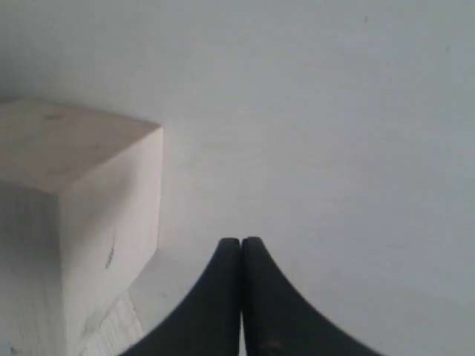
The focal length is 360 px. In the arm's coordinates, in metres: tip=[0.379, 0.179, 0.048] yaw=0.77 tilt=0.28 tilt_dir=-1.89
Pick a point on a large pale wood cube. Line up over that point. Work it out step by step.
Large pale wood cube: at (82, 170)
Spot straight below the gripper: (271, 173)
Offset right in the image ≈ -0.062 m
Offset up in the image ≈ 0.021 m
Image right, in the arm's axes = (cos(yaw), sin(yaw)) = (cos(0.77), sin(0.77)) = (0.718, 0.696)
Image up, in the arm's axes = (-sin(yaw), cos(yaw)) = (-0.696, 0.718)
Move = offset right × image right + offset up × image up = -0.062 × (0.718, 0.696) + 0.021 × (-0.696, 0.718) = (-0.059, -0.028) m
Target = tip + move = (0.379, 0.179) + (-0.059, -0.028) = (0.320, 0.151) m
Distance to move = √((-0.059)² + (-0.028)²) = 0.065 m
Lined up before the move (within 0.02 m)? 0.065 ≥ 0.02, so no
